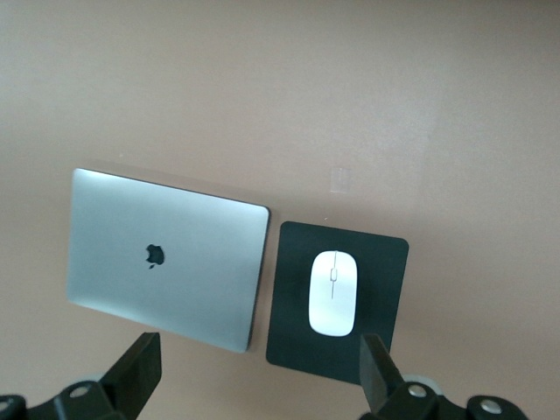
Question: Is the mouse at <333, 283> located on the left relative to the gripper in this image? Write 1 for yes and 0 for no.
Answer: 0

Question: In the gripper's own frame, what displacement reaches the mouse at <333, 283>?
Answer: 7.3 cm to the right, then 4.7 cm down, then 25.4 cm forward

